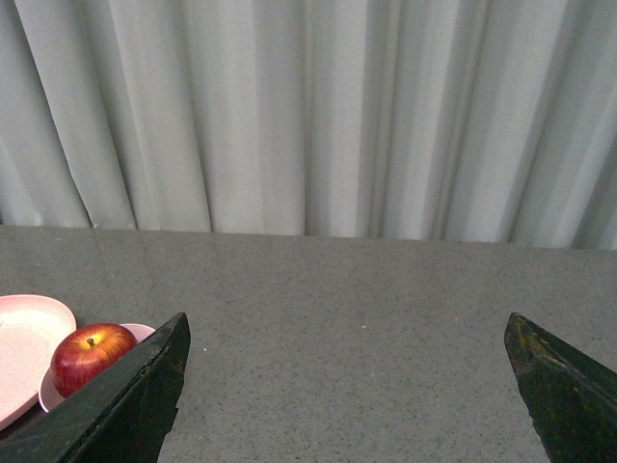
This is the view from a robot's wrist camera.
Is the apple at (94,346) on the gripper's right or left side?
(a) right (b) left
(b) left
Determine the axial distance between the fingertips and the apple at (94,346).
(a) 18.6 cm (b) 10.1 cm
(a) 18.6 cm
